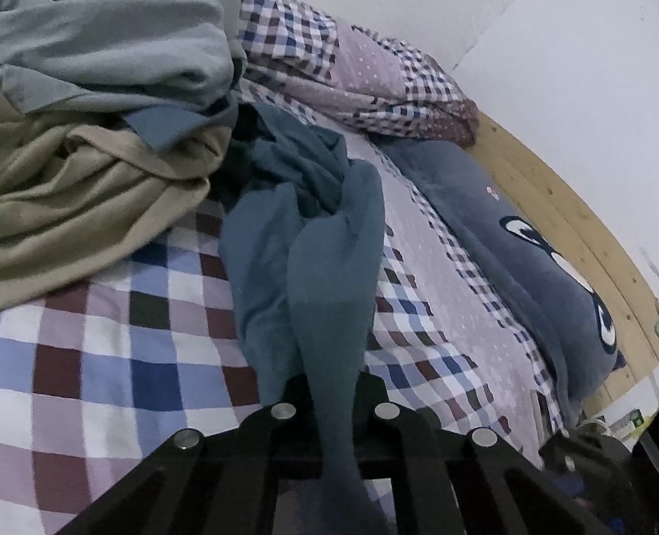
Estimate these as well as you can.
### Need the camera-distance difference: the spot at x=179, y=146 minus the spot at x=335, y=396.
9.2 cm.

### Report the depth value at the spot at x=517, y=243.
65.8 cm.

### Can you estimate how far the spot at x=184, y=381 is from the spot at x=102, y=425?
4.9 cm.

### What is the depth value of the spot at x=413, y=160?
94.0 cm.

### Depth estimate for the spot at x=184, y=381, please.
13.3 cm.

